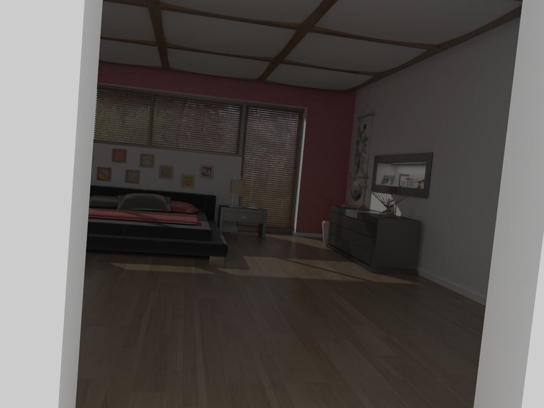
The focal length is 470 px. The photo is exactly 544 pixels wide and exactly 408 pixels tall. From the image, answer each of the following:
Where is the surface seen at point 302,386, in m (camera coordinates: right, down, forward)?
(0.14, 0.85, 2.19)

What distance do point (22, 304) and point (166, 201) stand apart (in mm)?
5628

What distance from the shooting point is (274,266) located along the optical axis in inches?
196

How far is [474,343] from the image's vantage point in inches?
119

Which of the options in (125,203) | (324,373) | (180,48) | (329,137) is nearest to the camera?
(324,373)

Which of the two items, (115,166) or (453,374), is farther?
(115,166)

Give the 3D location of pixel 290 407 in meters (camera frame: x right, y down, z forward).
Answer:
(0.08, 0.85, 1.98)

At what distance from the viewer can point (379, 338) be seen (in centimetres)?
298

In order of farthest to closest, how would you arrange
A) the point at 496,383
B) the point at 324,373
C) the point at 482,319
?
the point at 482,319 > the point at 324,373 > the point at 496,383

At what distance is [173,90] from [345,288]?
446cm

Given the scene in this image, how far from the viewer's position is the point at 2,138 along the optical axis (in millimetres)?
1011

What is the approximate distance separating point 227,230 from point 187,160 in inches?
49.2

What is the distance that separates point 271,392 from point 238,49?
13.4ft

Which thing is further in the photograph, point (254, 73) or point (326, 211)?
point (326, 211)

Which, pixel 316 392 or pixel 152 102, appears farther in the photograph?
pixel 152 102

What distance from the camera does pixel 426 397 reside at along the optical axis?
220 cm

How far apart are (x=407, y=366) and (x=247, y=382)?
92 centimetres

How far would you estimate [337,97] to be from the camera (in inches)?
304

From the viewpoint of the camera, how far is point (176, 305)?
3286mm

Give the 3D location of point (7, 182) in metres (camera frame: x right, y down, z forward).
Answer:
(-0.57, -0.05, 1.02)

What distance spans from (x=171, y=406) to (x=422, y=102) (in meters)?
4.68

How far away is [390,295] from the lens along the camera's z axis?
164 inches

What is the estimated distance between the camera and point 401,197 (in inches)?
231
